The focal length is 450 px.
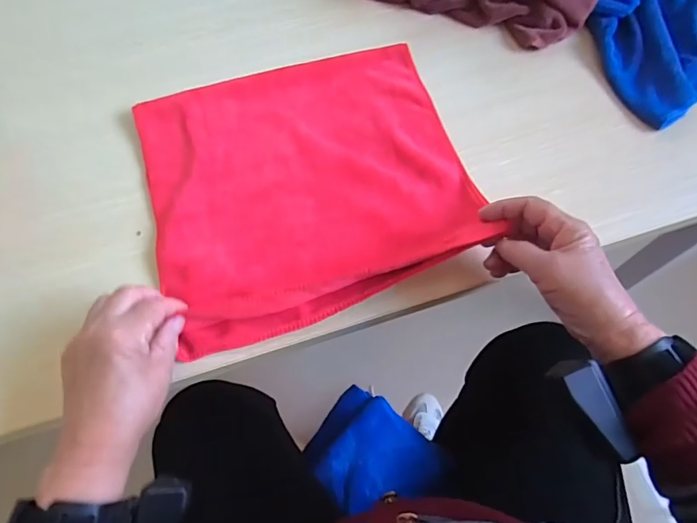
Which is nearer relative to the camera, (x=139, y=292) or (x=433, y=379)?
(x=139, y=292)

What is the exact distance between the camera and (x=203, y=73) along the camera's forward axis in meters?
0.596

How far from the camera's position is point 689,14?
0.540m

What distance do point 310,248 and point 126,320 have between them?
168mm

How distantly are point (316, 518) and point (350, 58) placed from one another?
0.532 meters

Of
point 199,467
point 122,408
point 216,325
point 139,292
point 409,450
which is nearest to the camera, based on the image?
point 122,408

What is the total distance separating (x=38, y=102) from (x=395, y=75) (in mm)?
424

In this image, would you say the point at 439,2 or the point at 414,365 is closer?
the point at 439,2

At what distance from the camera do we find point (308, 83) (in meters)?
0.527

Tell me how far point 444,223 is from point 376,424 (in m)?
0.282

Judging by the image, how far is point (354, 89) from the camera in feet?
1.710

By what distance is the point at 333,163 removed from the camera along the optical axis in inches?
18.53

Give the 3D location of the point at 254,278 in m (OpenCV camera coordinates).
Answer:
(-0.085, 0.015, 0.412)

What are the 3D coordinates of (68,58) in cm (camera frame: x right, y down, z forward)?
(-36.2, -26.2, 58.8)

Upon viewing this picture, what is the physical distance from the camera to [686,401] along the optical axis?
0.283 m

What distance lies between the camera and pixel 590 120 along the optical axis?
1.719 feet

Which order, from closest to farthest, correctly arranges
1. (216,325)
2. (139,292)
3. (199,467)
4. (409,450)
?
(139,292) → (216,325) → (199,467) → (409,450)

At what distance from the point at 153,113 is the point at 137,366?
305 millimetres

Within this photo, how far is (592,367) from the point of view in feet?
1.004

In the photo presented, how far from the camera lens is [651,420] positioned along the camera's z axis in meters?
0.295

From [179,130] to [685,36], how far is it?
58.5 centimetres

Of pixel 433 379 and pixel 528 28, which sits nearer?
pixel 528 28

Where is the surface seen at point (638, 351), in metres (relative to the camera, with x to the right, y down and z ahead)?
(0.193, 0.060, 0.302)
